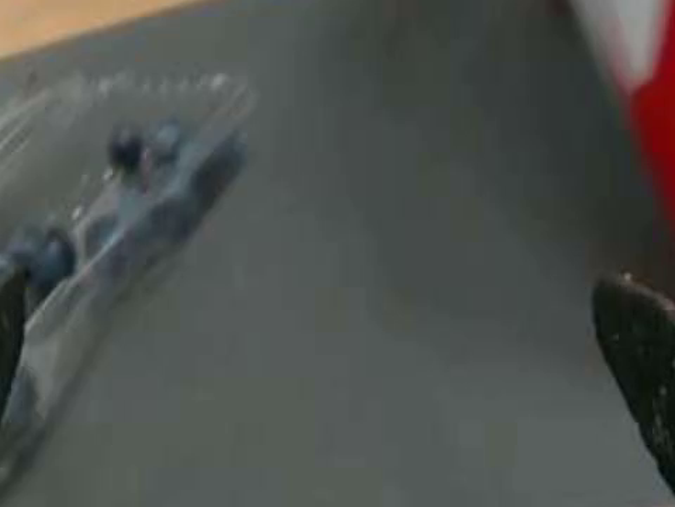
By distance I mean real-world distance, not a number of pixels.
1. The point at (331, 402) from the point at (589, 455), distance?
About 3.0 inches apart.
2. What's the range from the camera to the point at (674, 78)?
I'd say 8.4 inches.
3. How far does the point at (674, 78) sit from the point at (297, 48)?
~9.6 inches
